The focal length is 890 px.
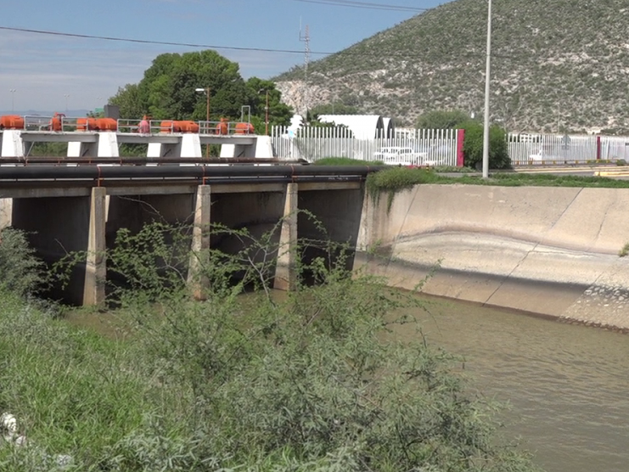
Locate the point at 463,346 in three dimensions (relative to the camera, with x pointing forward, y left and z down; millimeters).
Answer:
(19862, -3324, 2464)

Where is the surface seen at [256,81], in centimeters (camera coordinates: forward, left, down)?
(7567, 487, -1308)

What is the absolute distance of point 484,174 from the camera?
30.3 metres

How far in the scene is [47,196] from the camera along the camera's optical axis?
22704 mm

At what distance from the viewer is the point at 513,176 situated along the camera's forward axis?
30779 millimetres

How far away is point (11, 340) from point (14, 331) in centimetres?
72

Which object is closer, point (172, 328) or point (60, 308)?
point (172, 328)

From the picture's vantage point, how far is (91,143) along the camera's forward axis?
35.8m

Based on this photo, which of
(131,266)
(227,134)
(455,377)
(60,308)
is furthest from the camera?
(227,134)

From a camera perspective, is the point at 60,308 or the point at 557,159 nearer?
the point at 60,308

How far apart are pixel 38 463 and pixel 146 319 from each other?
10.2 feet

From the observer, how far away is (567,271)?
956 inches

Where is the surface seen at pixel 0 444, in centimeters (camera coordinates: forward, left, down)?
(669, 234, 155)

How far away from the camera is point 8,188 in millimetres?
21445

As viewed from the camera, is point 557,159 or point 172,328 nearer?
point 172,328

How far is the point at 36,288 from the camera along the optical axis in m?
20.1

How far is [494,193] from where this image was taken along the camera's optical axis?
91.5 feet

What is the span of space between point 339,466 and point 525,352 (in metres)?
14.2

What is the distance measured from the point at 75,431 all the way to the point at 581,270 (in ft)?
63.7

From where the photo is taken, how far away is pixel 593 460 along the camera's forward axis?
40.1 feet

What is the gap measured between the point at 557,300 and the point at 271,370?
59.0 feet

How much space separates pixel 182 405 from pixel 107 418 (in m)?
0.63

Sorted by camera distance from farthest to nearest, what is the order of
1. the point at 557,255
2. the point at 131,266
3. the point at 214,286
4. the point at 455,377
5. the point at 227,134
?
the point at 227,134, the point at 557,255, the point at 131,266, the point at 214,286, the point at 455,377
